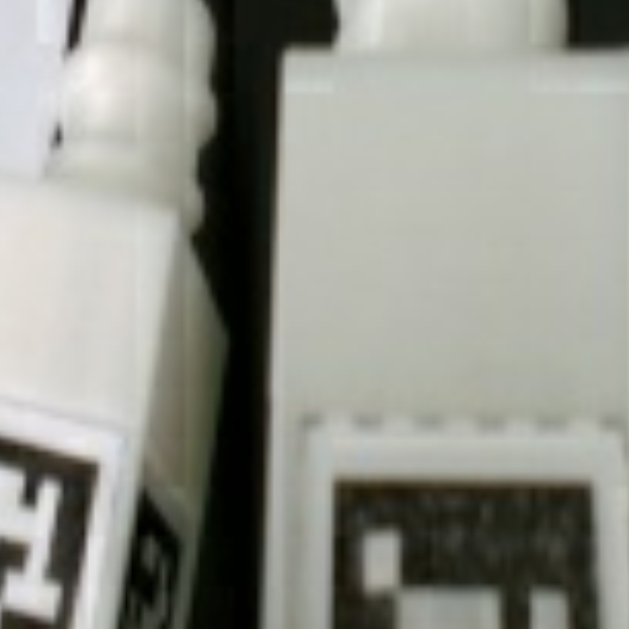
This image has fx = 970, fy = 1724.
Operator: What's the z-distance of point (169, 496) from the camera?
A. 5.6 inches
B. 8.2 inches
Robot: A.
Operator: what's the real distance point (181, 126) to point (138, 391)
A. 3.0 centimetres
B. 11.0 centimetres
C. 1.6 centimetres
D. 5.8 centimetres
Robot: A.
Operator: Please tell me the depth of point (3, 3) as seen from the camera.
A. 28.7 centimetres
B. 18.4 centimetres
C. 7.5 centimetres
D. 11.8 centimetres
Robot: B.
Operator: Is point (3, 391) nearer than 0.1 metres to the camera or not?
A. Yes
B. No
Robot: B.
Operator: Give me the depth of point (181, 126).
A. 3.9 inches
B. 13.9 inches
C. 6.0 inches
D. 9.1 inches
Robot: C.
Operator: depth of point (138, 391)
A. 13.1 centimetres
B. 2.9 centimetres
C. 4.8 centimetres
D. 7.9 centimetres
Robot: A.
